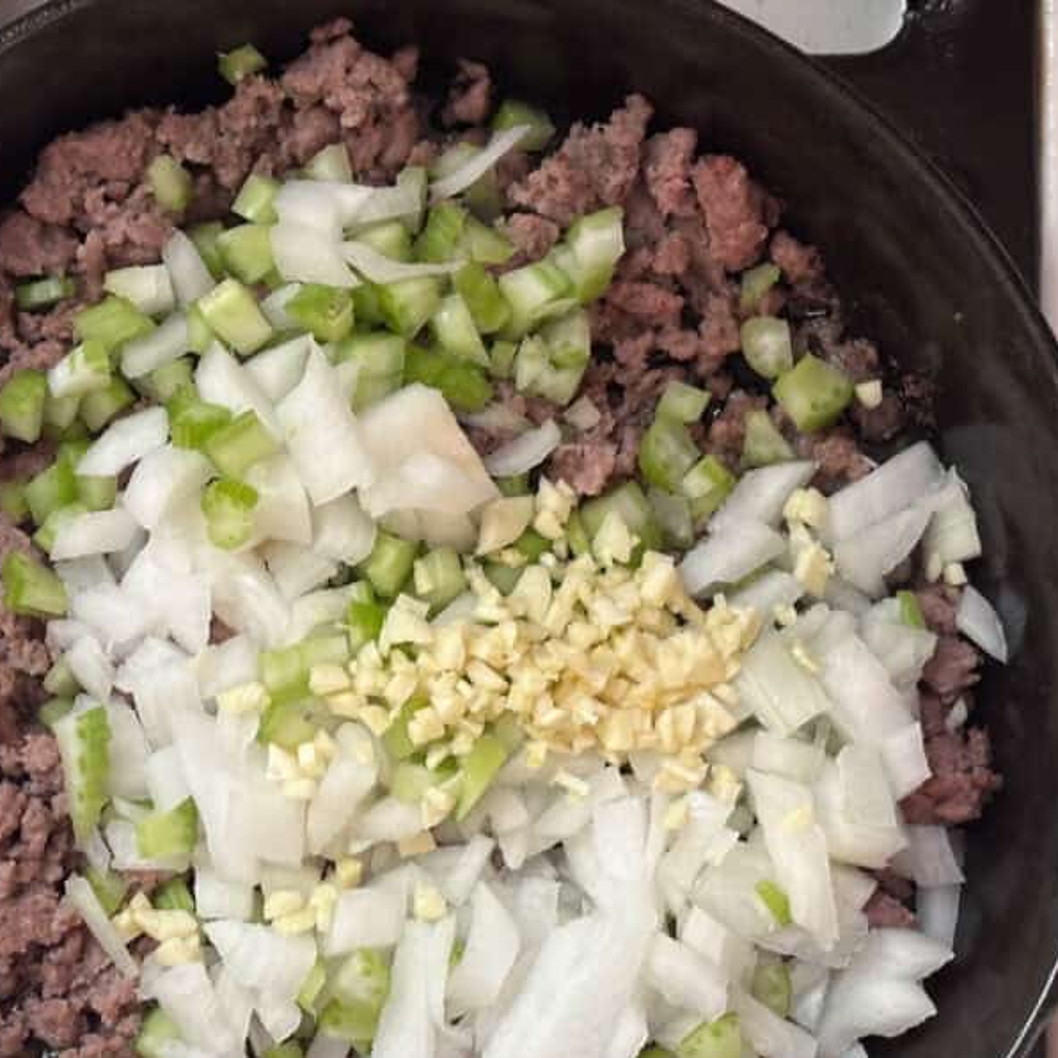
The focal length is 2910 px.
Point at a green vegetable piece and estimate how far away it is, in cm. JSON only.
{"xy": [86, 765], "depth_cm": 59.3}
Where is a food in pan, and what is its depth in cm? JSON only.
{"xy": [375, 668], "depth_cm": 58.8}
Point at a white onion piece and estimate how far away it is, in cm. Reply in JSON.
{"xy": [407, 1035], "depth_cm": 59.4}
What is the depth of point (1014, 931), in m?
0.605
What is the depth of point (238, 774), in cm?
59.0
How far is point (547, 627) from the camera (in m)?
0.593
